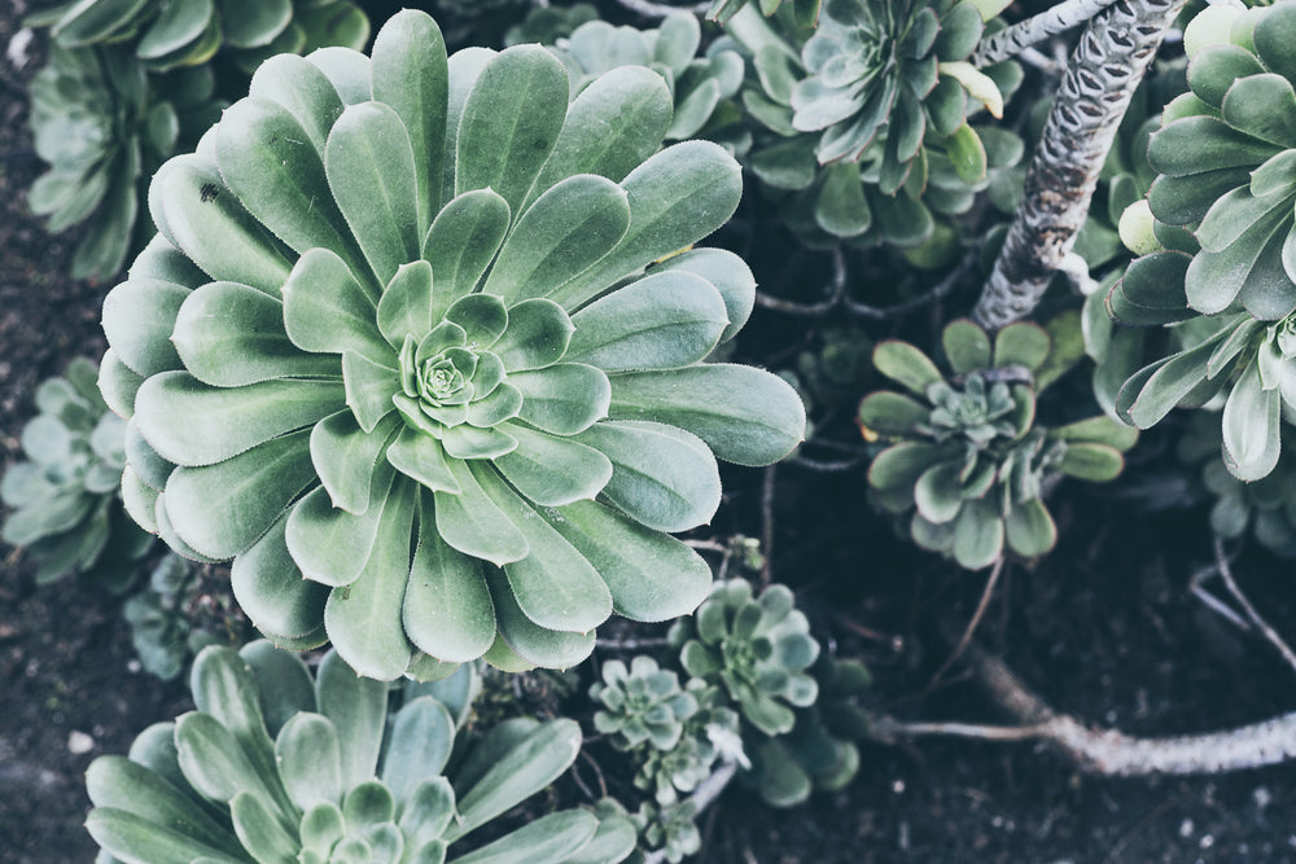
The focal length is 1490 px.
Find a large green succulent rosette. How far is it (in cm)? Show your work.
Pixel: (438, 354)
Edges: (127, 281), (796, 442)
Span in pixels = √((796 - 127)² + (442 - 281)²) = 688 px
Real span ≈ 20.0 cm
Depth = focal length · real span / span in pixels = 1490 · 20.0 / 688 = 43.3 cm
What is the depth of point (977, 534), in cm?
56.8
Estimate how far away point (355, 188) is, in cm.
42.1
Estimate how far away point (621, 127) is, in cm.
44.4
